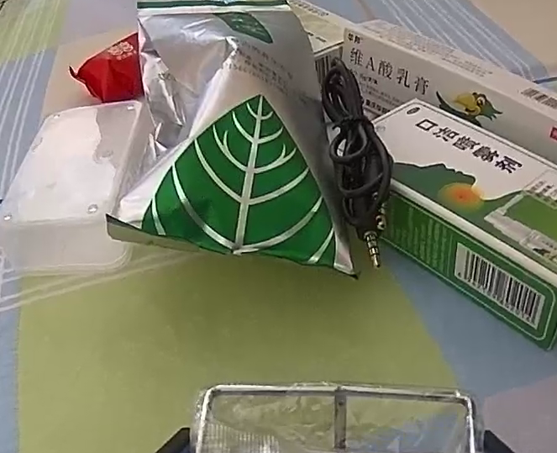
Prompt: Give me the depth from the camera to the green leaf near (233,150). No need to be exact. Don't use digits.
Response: twenty-one centimetres

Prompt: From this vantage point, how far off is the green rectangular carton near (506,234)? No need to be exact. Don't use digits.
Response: twenty centimetres

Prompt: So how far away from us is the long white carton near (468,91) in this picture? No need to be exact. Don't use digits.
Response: twenty-six centimetres

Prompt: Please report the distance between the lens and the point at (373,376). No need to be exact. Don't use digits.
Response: twenty centimetres

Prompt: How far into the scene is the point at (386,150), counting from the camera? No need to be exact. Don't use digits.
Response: twenty-two centimetres

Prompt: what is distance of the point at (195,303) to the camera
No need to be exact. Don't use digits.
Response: twenty-three centimetres

